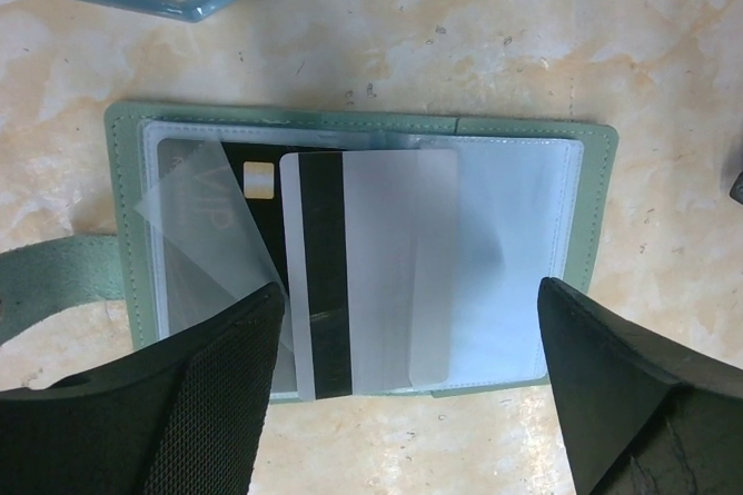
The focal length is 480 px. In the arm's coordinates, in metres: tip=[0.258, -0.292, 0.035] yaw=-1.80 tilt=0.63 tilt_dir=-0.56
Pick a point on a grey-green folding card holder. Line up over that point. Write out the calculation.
Grey-green folding card holder: pixel (15, 288)
Spot straight below the gripper: (406, 278)
Offset right in the picture: about -0.106 m
Offset up in the picture: about 0.010 m, after correcting for the viewing angle (in raw pixels, the point is below the landing spot)
Picture right, in the arm's axes = (cos(yaw), sin(yaw)) = (cos(-1.80), sin(-1.80)) = (-0.227, -0.974)
Picture up, in the arm's axes = (-sin(yaw), cos(yaw)) = (0.974, -0.227)
Move = offset right * picture right + offset up * picture up = -0.106 * (-0.227, -0.974) + 0.010 * (0.974, -0.227) = (0.034, 0.101) m
Goal = tip + move = (0.258, -0.292) + (0.034, 0.101) = (0.292, -0.191) m
Length of the move = sqrt(0.034^2 + 0.101^2) = 0.107 m
Already lined up (within 0.02 m)? 0.107 >= 0.02, so no
